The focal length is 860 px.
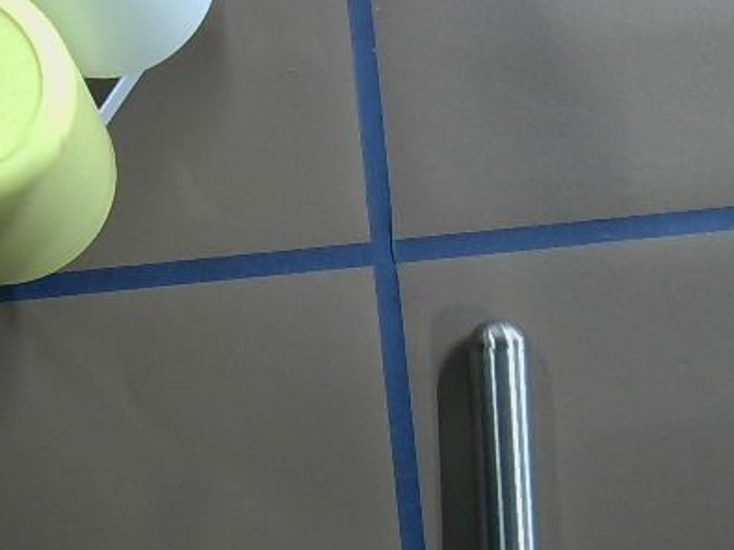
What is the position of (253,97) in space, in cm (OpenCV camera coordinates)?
(-4.7, -7.3, 36.1)

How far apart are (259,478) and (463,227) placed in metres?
0.134

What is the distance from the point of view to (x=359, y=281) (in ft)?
1.178

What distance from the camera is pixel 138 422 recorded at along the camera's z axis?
0.349 metres

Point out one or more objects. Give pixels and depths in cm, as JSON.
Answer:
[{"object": "steel rod", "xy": [508, 543], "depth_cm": 34.2}]

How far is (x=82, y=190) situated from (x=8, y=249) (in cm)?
2.6

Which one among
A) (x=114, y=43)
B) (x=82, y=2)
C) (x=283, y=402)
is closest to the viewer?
(x=82, y=2)

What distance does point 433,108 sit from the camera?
1.199 feet

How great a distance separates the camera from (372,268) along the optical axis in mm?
360

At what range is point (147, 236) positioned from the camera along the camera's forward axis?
1.162ft

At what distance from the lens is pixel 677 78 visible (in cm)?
37.3

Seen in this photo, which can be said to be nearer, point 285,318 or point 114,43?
point 114,43

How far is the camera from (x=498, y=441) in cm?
34.5

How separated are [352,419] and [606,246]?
12.8cm

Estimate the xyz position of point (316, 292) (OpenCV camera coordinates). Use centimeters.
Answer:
(-2.1, 0.7, 35.8)

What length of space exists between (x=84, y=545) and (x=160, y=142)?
17.0cm

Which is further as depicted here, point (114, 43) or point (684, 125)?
point (684, 125)

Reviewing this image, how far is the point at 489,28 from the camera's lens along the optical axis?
1.210 ft
